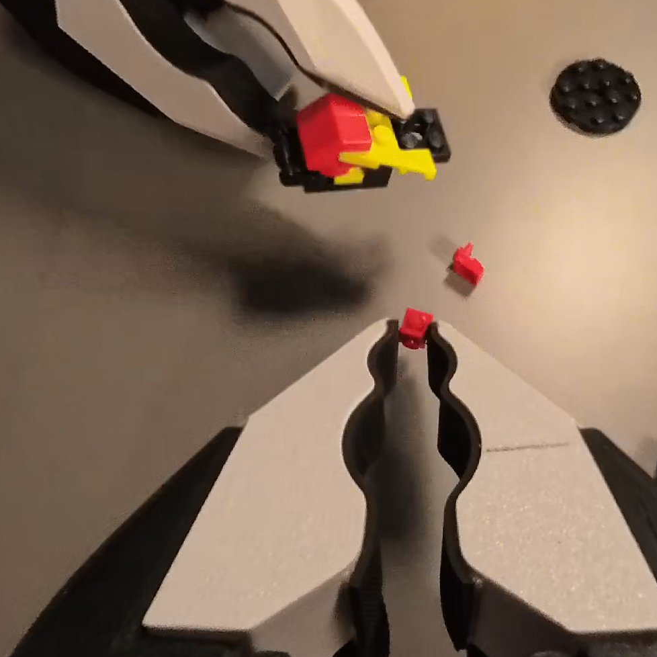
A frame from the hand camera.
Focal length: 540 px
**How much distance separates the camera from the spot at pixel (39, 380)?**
0.178 meters

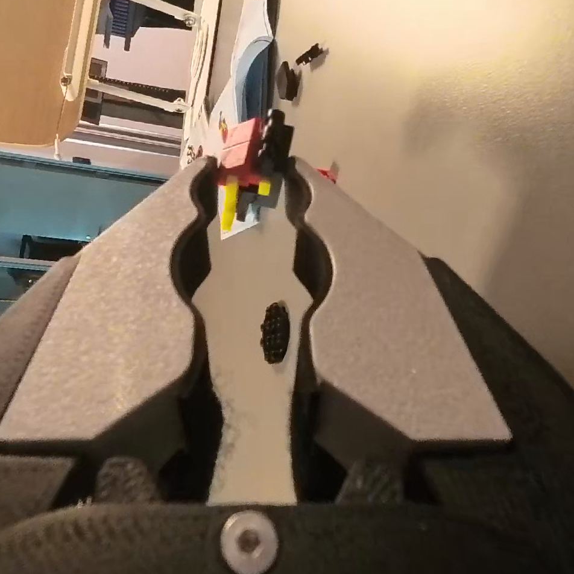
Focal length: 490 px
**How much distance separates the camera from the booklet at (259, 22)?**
0.348 meters

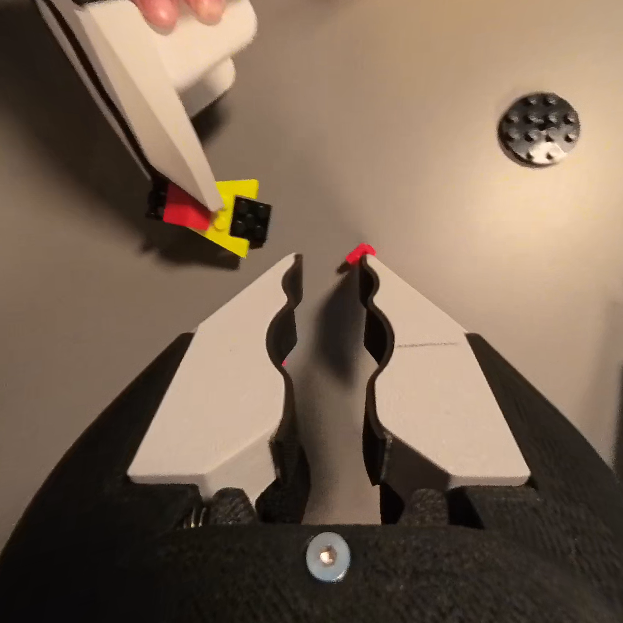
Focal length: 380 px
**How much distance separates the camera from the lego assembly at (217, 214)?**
0.149 meters

